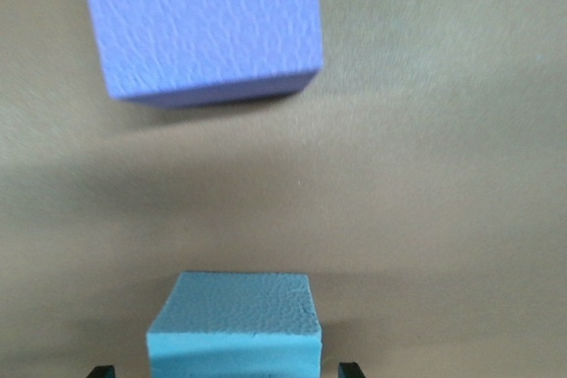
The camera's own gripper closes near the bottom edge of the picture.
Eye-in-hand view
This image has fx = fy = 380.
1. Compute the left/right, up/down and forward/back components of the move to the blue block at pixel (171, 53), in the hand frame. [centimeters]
1.2cm left, 11.5cm up, 5.0cm back
